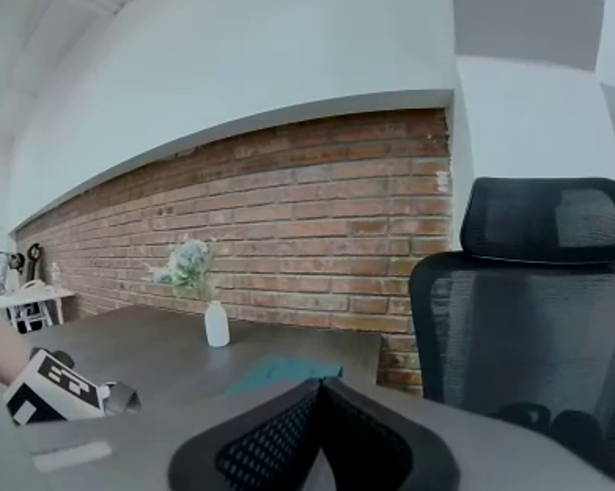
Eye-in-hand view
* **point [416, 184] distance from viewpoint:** 62.2 centimetres
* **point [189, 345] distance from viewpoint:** 61.7 centimetres
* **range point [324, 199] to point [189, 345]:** 59.4 centimetres
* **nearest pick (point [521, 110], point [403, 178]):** point [521, 110]
